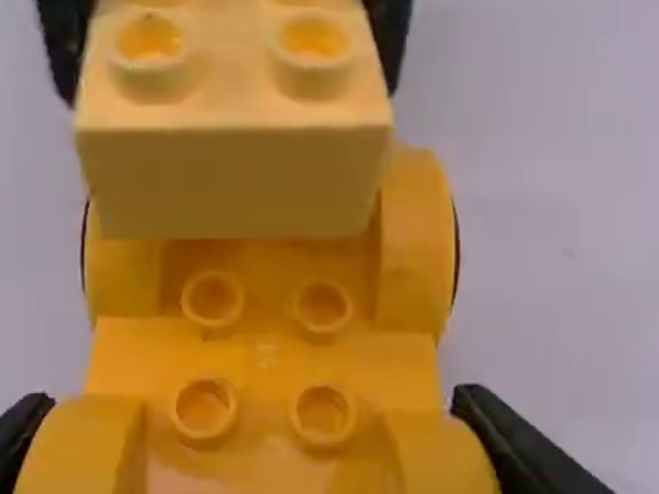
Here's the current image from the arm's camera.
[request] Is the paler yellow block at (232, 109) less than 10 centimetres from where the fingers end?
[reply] yes
